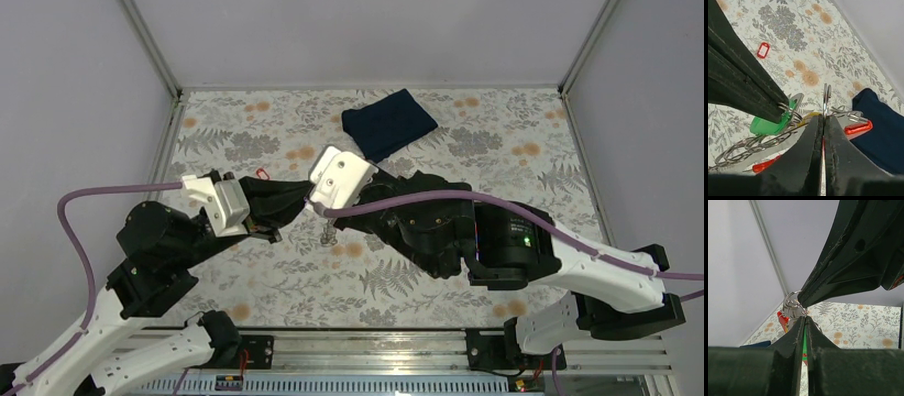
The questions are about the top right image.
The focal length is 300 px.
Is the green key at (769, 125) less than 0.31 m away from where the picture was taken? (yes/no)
Yes.

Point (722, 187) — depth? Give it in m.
~0.035 m.

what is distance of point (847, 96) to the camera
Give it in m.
~0.779 m.

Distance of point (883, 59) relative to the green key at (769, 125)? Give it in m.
~0.779 m.

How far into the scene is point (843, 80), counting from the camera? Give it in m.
~0.795 m.

